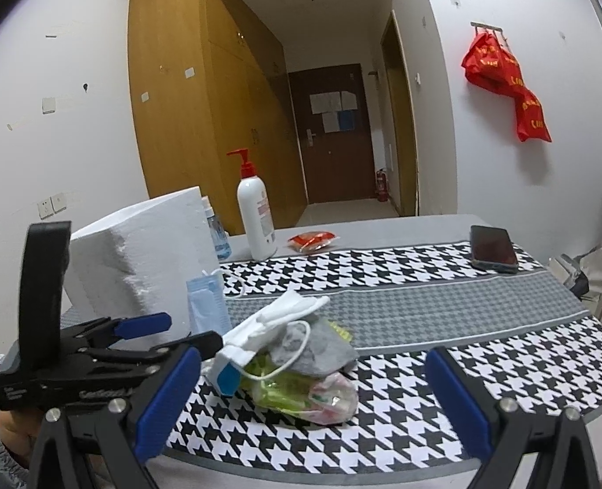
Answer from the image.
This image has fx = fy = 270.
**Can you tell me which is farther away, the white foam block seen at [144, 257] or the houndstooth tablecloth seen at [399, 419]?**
My answer is the white foam block.

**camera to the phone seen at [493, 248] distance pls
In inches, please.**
About 13.8 in from the camera.

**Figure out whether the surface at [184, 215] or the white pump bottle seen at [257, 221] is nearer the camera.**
Closer: the surface at [184, 215]

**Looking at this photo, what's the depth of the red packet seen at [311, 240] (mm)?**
About 465 mm.

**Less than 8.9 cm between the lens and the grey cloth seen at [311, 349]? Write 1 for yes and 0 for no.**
0

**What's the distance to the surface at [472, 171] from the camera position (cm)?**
I'd estimate 113.5 cm.

